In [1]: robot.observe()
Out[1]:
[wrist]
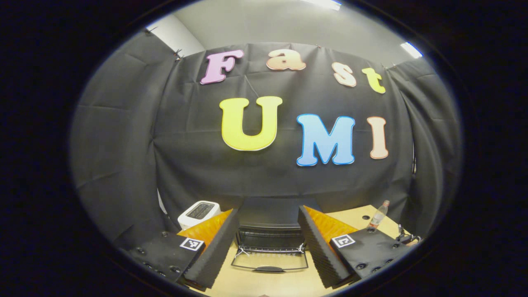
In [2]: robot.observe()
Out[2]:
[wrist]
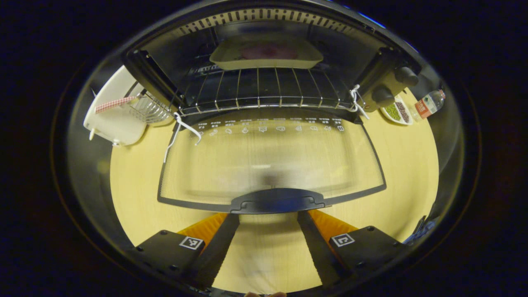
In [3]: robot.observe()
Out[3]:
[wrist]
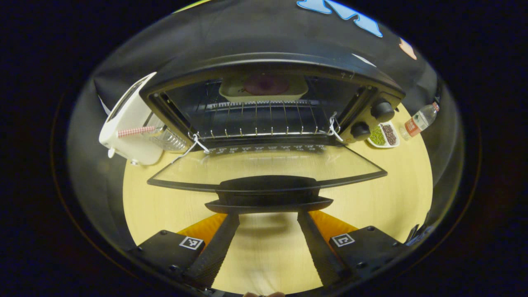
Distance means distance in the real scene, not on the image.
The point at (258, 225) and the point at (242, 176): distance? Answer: around 10.5 centimetres
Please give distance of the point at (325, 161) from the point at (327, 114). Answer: around 10.3 centimetres
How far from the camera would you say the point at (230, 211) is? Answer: around 12.0 centimetres
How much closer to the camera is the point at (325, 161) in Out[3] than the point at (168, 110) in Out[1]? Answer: 44.8 centimetres
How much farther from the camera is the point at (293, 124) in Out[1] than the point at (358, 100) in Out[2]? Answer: 54.3 centimetres
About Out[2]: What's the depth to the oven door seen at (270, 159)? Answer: around 17.4 centimetres
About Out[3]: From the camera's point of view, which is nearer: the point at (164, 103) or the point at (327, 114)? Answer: the point at (164, 103)
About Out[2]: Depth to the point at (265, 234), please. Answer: around 14.2 centimetres
